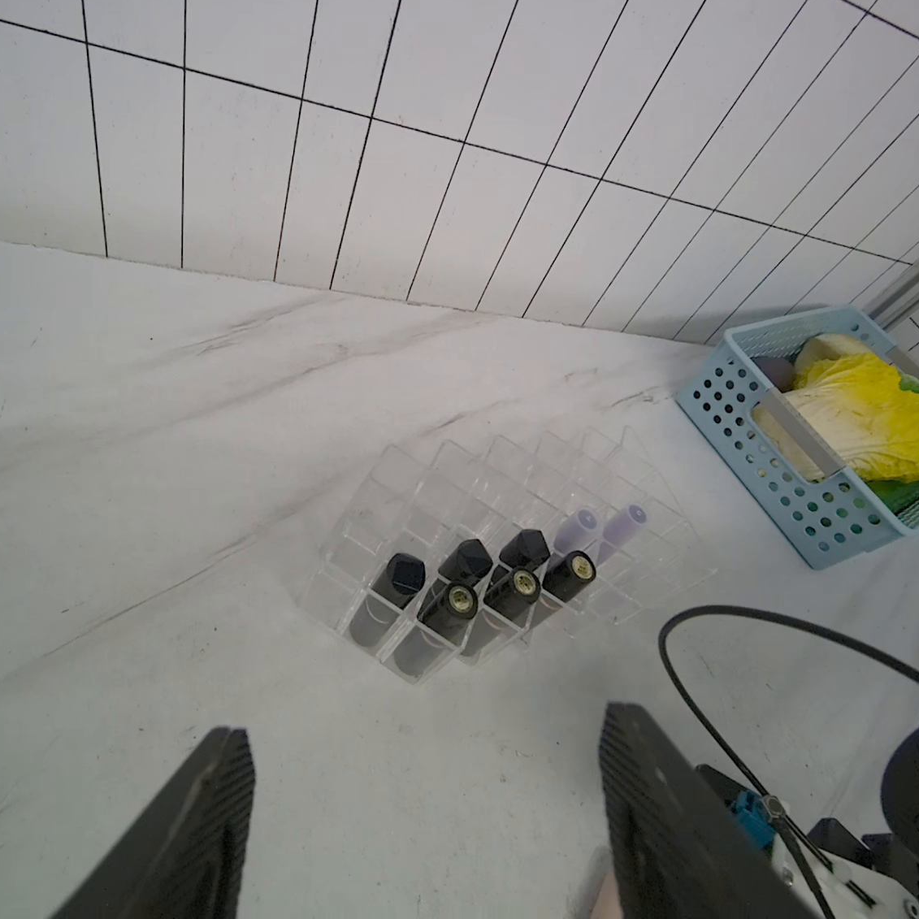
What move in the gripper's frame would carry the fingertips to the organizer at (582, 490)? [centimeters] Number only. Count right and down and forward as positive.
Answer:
[14.9, 14.7, 31.0]
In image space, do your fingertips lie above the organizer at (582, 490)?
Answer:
Nope.
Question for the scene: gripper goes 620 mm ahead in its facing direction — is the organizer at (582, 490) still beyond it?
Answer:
Nope.
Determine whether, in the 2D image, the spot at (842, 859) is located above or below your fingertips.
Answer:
Below.
